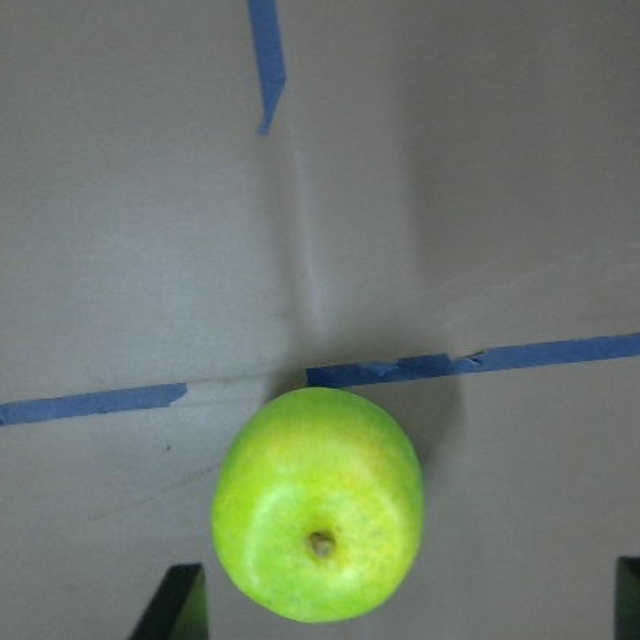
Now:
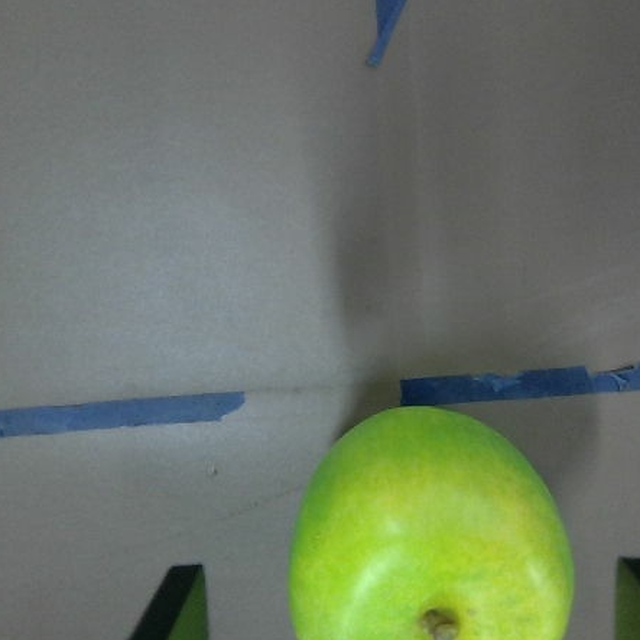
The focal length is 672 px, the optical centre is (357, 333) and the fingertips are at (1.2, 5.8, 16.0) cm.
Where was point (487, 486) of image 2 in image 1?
[346, 435]
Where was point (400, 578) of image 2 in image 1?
[285, 504]
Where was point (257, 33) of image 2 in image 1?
[176, 114]
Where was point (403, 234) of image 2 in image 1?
[298, 257]
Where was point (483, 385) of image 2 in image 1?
[370, 370]
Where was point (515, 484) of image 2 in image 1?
[371, 436]
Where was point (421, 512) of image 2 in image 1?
[296, 455]
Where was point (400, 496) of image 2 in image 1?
[283, 445]
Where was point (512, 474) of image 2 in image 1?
[371, 429]
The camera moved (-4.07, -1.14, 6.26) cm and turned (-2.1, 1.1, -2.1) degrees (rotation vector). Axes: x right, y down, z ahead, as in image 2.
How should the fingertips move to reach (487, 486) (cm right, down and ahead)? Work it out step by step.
Same point in image 1: (346, 435)
Lens distortion: small
Without the rotation = (346, 435) rotated by (2.1, -1.1, 2.1) degrees = (330, 409)
Parallax in x = 330 − 487 = -157 px
Pixels from centre = 330 − 357 = -27 px
Depth = (focal length × move right − pixels from centre × move ahead) / parallax = (672 × (-4.07) − (-27) × 6.26) / (-157) = (-2735.04 − (-169.02)) / (-157) = -2566.02 / (-157) = 16.3 cm
Right of the camera = (x − centre x) × depth / focal length = (487 − 357) × 16.3 / 672 = 3.2 cm
Down from the camera = (y − centre y) × depth / focal length = (486 − 333) × 16.3 / 672 = 3.7 cm
From the fingertips = (right, down, depth) − fingertips = (3.2, 3.7, 16.3) − (1.2, 5.8, 16.0) = (2.0, -2.1, 0.3) cm
Is that point where the fingertips would close? no
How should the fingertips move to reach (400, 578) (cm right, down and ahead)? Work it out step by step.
Same point in image 1: (285, 504)
Lens distortion: small
Without the rotation = (285, 504) rotated by (2.1, -1.1, 2.1) degrees = (267, 475)
Parallax in x = 267 − 400 = -133 px
Pixels from centre = 267 − 357 = -90 px
Depth = (focal length × move right − pixels from centre × move ahead) / parallax = (672 × (-4.07) − (-90) × 6.26) / (-133) = (-2735.04 − (-563.4)) / (-133) = -2171.64 / (-133) = 16.3 cm
Right of the camera = (x − centre x) × depth / focal length = (400 − 357) × 16.3 / 672 = 1.0 cm
Down from the camera = (y − centre y) × depth / focal length = (578 − 333) × 16.3 / 672 = 5.9 cm
From the fingertips = (right, down, depth) − fingertips = (1.0, 5.9, 16.3) − (1.2, 5.8, 16.0) = (-0.2, 0.1, 0.3) cm
Is that point where the fingertips would close? yes
